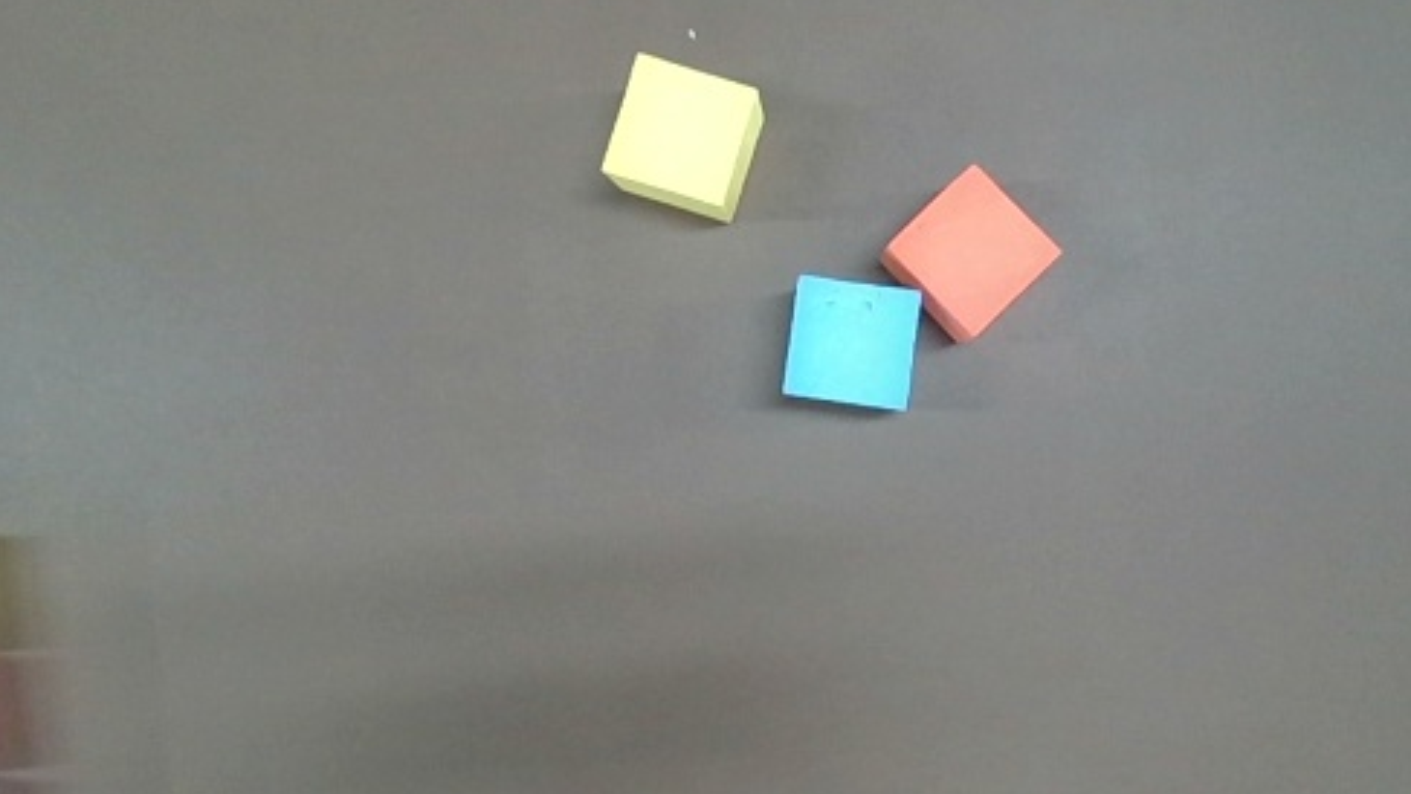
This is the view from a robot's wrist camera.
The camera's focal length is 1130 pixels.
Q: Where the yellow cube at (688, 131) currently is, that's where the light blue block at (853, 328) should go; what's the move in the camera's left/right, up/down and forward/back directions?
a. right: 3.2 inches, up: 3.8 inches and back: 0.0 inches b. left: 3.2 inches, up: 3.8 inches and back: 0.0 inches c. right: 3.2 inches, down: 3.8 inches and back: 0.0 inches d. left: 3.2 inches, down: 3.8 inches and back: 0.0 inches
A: b
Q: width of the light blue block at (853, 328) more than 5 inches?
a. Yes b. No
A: b
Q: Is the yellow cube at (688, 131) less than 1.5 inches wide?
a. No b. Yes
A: a
